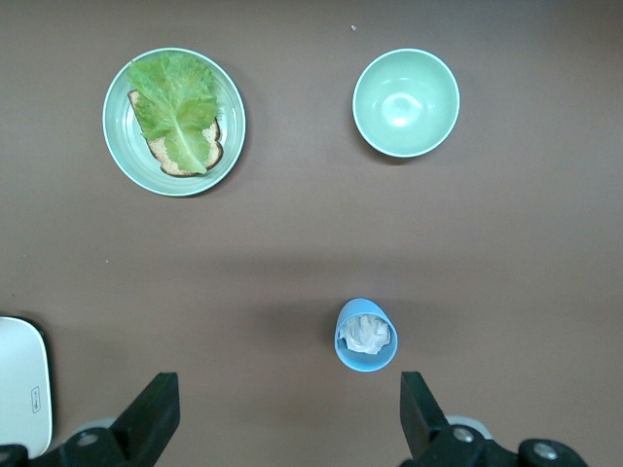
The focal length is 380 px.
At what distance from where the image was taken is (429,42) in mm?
516

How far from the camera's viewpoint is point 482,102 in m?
0.524

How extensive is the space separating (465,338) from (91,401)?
1.963 ft

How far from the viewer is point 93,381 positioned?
596 millimetres

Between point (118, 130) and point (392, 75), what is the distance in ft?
1.269

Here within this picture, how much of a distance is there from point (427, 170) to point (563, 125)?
0.198 meters

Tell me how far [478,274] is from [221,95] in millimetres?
450

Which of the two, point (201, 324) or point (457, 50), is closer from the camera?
point (457, 50)

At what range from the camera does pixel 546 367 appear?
57.2cm

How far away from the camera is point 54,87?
0.538 metres

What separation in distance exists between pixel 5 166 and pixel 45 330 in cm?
25.5

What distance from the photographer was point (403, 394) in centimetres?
14.4

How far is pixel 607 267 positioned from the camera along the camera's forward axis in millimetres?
549

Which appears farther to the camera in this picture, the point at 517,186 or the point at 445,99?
the point at 517,186

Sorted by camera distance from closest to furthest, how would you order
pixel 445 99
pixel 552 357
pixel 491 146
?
pixel 445 99 < pixel 491 146 < pixel 552 357

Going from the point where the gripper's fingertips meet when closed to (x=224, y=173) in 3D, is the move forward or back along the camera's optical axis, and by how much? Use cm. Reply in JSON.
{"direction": "forward", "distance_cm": 35.9}

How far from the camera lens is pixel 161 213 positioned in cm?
55.8

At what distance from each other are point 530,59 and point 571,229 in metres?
0.247

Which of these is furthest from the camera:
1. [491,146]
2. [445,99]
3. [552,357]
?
[552,357]

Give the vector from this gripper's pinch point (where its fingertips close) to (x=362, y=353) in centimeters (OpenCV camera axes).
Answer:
(7.5, 9.5, 34.6)

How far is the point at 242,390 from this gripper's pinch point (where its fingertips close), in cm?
47.3

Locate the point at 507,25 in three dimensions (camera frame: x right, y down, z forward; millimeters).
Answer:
(264, -290, 510)

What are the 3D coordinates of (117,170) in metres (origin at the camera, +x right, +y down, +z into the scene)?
(-0.290, -0.099, 0.551)

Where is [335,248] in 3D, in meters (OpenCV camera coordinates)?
(0.031, 0.016, 0.557)

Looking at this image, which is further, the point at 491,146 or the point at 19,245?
the point at 19,245

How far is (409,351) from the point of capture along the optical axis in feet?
1.885

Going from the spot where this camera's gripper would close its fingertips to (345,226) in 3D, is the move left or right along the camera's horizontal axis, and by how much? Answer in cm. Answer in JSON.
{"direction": "right", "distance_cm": 5.5}
